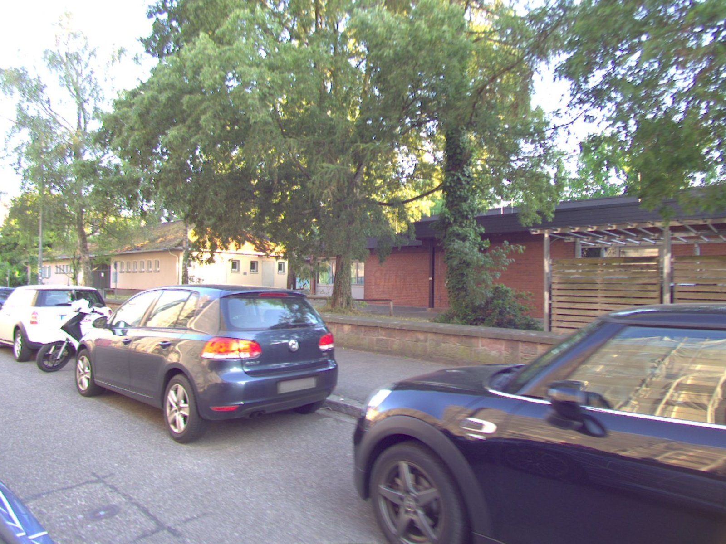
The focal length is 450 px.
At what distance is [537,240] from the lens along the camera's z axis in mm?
17317

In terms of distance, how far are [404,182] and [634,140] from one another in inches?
643

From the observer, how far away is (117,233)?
24315 mm

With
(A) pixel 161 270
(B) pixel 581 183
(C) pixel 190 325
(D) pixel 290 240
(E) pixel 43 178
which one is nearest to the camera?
(C) pixel 190 325

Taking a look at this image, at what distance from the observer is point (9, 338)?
8875mm

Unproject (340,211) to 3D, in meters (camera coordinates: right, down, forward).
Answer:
(-0.55, -1.44, 11.03)

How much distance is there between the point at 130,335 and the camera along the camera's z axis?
5.06 metres

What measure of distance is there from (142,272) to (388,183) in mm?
21341

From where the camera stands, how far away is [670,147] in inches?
235

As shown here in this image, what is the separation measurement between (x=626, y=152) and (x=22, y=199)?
1078 inches

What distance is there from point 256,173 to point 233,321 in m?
7.37

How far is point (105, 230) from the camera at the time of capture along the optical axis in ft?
85.6

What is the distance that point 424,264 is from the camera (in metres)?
24.1

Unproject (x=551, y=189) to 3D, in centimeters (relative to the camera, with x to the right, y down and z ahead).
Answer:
(520, -221, 1253)

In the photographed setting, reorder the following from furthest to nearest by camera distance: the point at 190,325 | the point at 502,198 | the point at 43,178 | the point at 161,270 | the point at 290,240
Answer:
the point at 161,270 > the point at 43,178 > the point at 502,198 > the point at 290,240 > the point at 190,325

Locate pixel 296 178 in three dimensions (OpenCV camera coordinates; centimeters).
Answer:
(-188, -256, 1270)

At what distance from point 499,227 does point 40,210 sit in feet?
68.3

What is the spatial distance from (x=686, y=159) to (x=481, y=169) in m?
6.61

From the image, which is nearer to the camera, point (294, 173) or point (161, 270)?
point (294, 173)

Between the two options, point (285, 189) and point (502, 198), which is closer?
point (285, 189)

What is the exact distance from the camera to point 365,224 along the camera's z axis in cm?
1033

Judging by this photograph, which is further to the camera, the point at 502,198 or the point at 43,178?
the point at 43,178

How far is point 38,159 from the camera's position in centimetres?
2055
